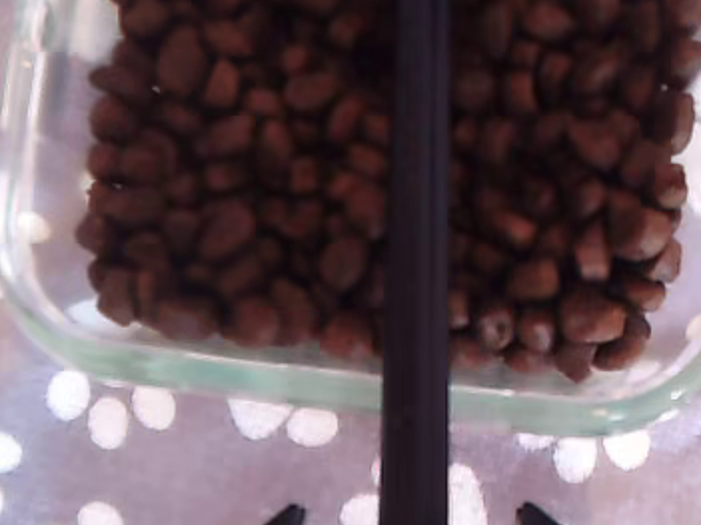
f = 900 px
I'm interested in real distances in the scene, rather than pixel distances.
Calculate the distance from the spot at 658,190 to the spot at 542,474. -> 7.2 cm.
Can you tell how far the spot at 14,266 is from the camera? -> 14.4 cm.
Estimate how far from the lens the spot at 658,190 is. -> 14.5 cm.
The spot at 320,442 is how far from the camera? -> 19.4 cm.
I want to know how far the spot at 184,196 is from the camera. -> 16.1 cm.
